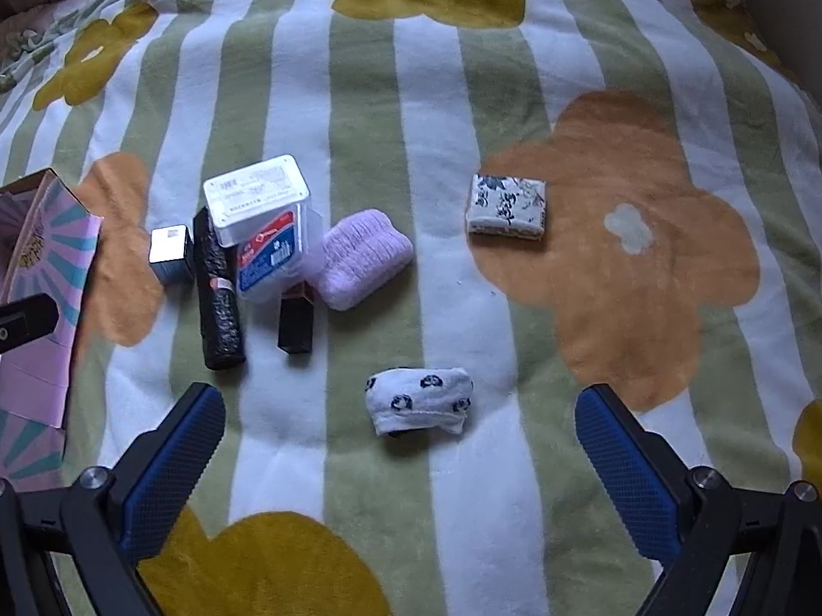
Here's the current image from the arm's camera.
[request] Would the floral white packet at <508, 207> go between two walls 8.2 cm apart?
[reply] Yep
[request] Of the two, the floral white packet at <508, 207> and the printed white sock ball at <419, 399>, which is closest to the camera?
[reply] When the floral white packet at <508, 207> and the printed white sock ball at <419, 399> are compared by distance to the camera, the closer is the printed white sock ball.
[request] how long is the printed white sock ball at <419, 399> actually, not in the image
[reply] Measured end to end, the printed white sock ball at <419, 399> is approximately 6.7 cm.
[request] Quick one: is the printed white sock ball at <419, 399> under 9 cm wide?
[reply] Yep
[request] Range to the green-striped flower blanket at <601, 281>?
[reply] The green-striped flower blanket at <601, 281> lies at roughly 28.7 cm from the camera.
